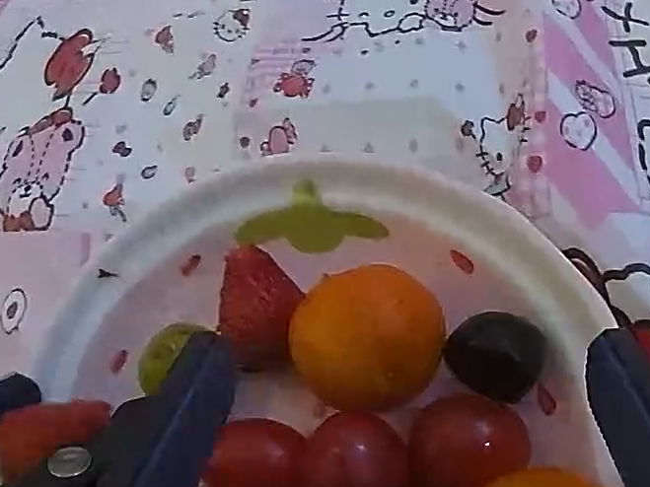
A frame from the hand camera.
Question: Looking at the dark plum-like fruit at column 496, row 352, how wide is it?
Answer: 1.0 in

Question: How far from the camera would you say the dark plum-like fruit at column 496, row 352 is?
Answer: 6.1 in

